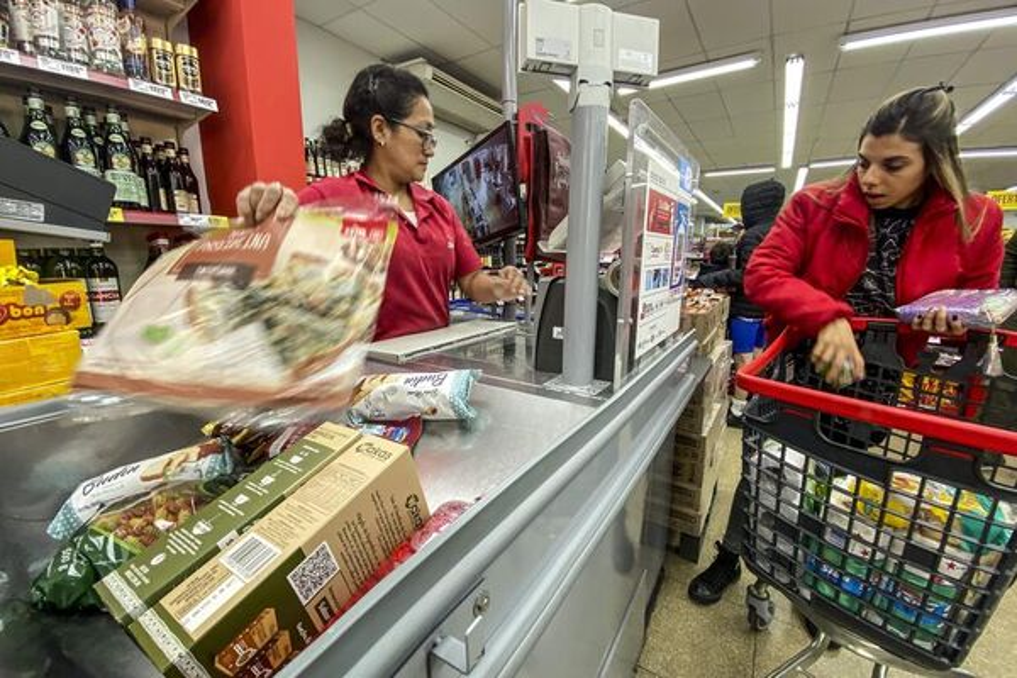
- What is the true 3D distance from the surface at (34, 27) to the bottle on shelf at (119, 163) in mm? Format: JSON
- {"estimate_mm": 366}
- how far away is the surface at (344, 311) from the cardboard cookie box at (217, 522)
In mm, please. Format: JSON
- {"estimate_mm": 226}
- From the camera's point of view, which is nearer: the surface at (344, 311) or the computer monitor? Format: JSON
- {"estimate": "surface at (344, 311)"}
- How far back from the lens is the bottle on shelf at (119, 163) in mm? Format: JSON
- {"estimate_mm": 1637}
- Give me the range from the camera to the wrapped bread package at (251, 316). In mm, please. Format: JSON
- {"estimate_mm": 533}
